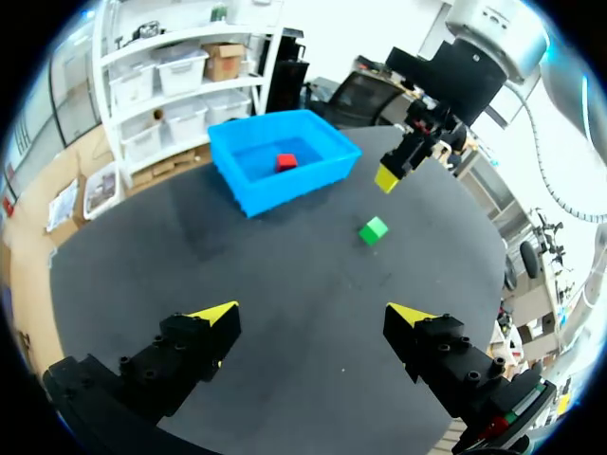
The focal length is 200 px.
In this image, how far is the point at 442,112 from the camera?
4.86 inches

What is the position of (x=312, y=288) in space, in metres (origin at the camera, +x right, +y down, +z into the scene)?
(0.000, 0.074, 0.255)

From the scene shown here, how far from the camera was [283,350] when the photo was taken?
7.98 inches

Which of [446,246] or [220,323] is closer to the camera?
[220,323]

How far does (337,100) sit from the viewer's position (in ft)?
3.393

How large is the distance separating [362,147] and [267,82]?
44.40 inches

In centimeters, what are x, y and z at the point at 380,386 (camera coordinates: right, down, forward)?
(9.3, 20.9, 20.0)

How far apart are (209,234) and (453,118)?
1.047ft

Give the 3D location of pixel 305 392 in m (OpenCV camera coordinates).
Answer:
(-0.007, 0.189, 0.179)

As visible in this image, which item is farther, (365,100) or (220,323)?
(365,100)

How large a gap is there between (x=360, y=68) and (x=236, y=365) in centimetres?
280.7

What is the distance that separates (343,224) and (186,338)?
29.3 centimetres

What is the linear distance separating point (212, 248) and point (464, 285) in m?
0.489

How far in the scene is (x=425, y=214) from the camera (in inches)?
16.46

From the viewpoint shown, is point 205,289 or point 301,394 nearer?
point 301,394

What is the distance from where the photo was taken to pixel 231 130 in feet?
0.987

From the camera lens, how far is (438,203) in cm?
46.9

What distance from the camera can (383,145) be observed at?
0.546m

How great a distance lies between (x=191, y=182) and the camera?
28.9cm

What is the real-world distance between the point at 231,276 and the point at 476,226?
27.20 inches

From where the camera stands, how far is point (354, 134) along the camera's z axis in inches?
20.77

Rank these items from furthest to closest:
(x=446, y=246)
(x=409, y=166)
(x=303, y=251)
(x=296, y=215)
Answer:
(x=446, y=246)
(x=296, y=215)
(x=303, y=251)
(x=409, y=166)

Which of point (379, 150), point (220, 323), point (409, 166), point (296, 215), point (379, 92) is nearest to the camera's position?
point (220, 323)
